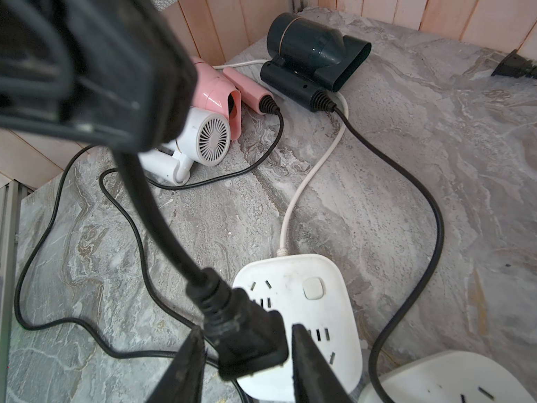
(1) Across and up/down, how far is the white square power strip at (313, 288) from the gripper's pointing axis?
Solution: right by 50 mm, then down by 53 mm
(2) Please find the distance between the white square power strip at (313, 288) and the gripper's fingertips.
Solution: 107 mm
